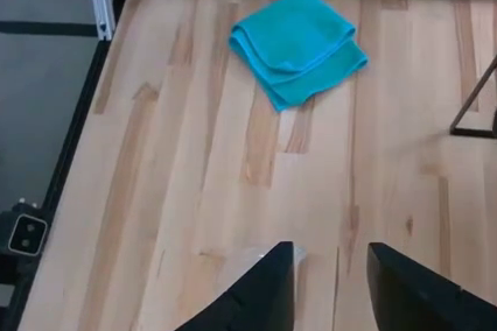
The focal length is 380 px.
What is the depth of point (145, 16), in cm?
58.9
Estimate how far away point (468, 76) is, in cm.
52.6
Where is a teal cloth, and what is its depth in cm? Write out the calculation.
Location: (291, 39)
Edge pixels: (255, 75), (341, 17)
Size in pixels = √((341 − 255)² + (75 − 17)²) = 104 px
Physical size ≈ 15.1 cm
Distance from the camera = focal length × physical size / size in pixels = 380 × 15.1 / 104 = 55.2 cm
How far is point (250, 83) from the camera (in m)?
0.539
